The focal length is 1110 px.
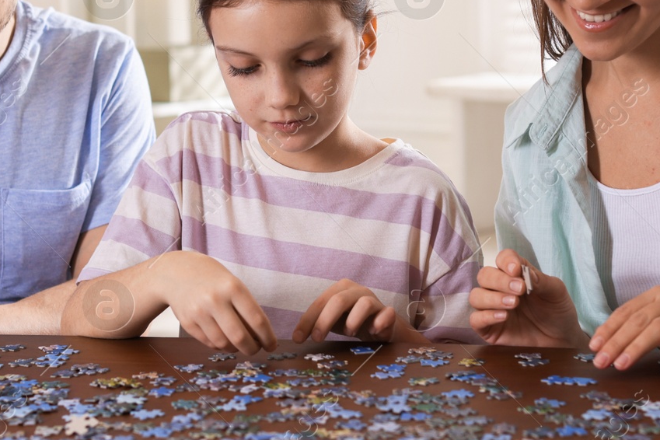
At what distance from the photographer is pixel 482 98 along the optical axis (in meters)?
5.17

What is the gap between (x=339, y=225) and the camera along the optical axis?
2033 millimetres

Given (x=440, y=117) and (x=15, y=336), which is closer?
(x=15, y=336)

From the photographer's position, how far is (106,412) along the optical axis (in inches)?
53.7

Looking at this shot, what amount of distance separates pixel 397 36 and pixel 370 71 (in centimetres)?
23

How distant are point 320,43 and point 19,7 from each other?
3.13ft

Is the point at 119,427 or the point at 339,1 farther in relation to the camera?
the point at 339,1

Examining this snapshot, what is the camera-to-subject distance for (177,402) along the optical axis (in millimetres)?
1397

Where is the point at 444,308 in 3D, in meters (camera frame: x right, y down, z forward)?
(0.20, 0.15, 1.96)

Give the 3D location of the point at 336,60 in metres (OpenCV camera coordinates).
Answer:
(0.01, -0.28, 1.90)

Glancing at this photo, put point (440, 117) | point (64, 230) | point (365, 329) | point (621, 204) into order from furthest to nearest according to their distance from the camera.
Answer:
point (440, 117), point (64, 230), point (621, 204), point (365, 329)

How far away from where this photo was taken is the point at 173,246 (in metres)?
2.02

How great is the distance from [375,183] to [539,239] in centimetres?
32

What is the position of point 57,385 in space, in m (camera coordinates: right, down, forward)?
(-0.36, 0.22, 1.46)

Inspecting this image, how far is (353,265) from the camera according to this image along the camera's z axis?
2010 millimetres

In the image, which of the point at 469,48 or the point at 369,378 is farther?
the point at 469,48

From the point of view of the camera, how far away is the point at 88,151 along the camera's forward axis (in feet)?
7.91

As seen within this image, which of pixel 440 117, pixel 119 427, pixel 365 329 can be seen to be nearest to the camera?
pixel 119 427

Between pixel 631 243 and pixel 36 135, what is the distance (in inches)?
48.5

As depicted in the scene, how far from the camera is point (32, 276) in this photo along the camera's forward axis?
7.78 feet

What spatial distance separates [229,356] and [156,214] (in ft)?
1.61

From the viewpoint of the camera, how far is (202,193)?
205 centimetres

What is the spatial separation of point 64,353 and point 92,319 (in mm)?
153
